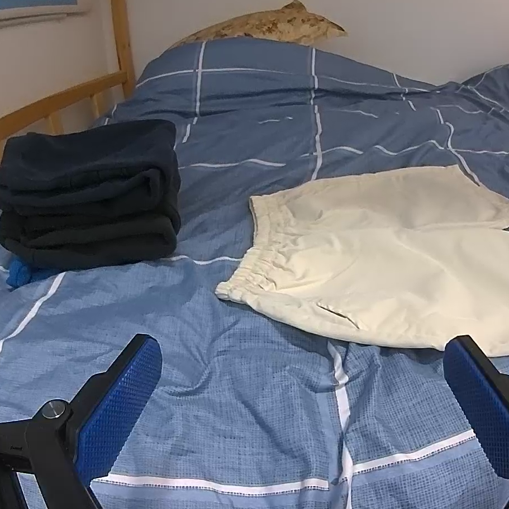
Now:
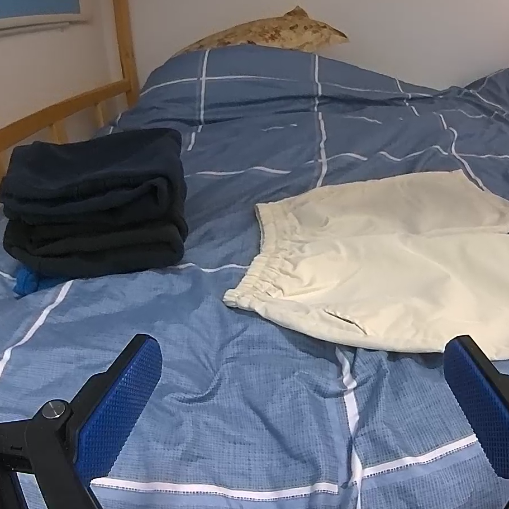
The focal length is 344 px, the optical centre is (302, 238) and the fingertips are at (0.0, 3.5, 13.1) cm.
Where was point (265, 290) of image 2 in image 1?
[258, 283]
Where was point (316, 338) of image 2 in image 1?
[308, 332]
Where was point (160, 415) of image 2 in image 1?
[150, 409]
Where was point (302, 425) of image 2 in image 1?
[293, 419]
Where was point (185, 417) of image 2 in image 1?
[175, 410]
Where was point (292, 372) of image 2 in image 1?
[283, 366]
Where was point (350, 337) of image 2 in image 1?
[343, 331]
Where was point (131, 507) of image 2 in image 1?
[120, 501]
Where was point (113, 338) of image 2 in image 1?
[104, 331]
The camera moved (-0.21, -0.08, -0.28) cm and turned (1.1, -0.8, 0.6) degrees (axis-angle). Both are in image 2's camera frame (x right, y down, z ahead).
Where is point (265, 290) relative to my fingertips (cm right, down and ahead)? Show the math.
Same point in image 1: (258, 283)
Lens distortion: small
Corrected for the turn = (258, 283) rotated by (-1.1, 0.8, -0.6) degrees = (263, 290)
Parallax in x = 263 − 265 = -2 px, too small to triangulate
Depth by eye ≈ 35.3 cm
Right of the camera = (x − centre x) × depth ÷ focal length = (265 − 302) × 35.3 ÷ 344 = -3.8 cm
Down from the camera = (y − centre y) × depth ÷ focal length = (290 − 238) × 35.3 ÷ 344 = 5.3 cm
From the fingertips = (right, down, depth) − fingertips = (-3.8, 5.3, 35.3) − (0.0, 3.5, 13.1) = (-3.8, 1.8, 22.2) cm
Would closing now pinch that exact spot? no
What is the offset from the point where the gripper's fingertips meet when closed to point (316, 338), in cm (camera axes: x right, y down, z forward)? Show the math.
Same point in image 1: (308, 332)
Lens distortion: small
Corrected for the turn = (308, 332) rotated by (-1.1, 0.8, -0.6) degrees = (314, 339)
Parallax in x = 314 − 316 = -2 px, too small to triangulate
Depth by eye ≈ 29.7 cm
Right of the camera ≈ 1.2 cm
Down from the camera ≈ 8.9 cm
From the fingertips = (right, down, depth) − fingertips = (1.2, 8.9, 29.7) − (0.0, 3.5, 13.1) = (1.2, 5.4, 16.6) cm
Would closing now pinch that exact spot? no
